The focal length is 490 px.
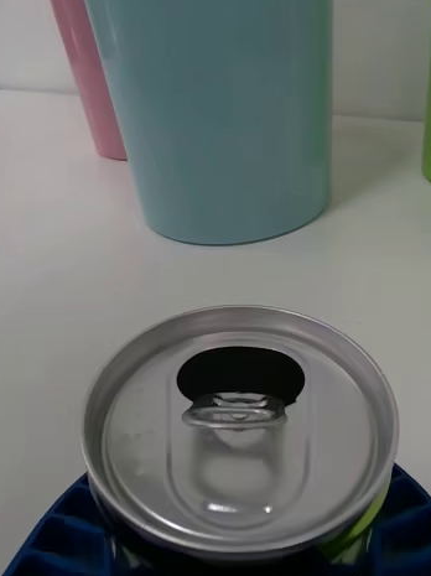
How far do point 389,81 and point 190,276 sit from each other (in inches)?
13.25

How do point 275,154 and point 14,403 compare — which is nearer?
point 14,403

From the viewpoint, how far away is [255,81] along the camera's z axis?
10.88 inches

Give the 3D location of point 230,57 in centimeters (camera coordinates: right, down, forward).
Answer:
(0.9, -12.5, 26.7)

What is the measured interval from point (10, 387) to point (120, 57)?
19.2cm

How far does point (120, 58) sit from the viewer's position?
285mm

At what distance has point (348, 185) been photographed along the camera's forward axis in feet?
1.271

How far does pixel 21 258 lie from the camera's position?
0.360 metres

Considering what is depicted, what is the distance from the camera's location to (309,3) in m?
0.269

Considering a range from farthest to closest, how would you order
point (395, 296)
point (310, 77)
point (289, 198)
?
point (289, 198)
point (310, 77)
point (395, 296)

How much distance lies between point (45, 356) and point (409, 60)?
43.5 cm

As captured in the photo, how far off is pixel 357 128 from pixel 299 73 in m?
0.237

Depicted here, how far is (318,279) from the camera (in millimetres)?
287

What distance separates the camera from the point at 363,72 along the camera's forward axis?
50.3 cm

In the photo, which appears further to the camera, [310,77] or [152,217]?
[152,217]

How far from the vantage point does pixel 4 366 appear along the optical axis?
26.2 centimetres

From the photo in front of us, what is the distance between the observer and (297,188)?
324 millimetres

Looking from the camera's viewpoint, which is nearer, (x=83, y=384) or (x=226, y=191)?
(x=83, y=384)

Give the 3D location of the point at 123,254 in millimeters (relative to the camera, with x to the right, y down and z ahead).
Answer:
(-64, -23, 344)

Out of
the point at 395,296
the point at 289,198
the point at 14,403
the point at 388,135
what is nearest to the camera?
the point at 14,403

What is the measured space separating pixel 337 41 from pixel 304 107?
261 mm

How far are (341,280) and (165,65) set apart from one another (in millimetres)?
156

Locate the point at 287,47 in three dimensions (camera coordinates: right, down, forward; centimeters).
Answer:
(4.1, -13.5, 27.3)
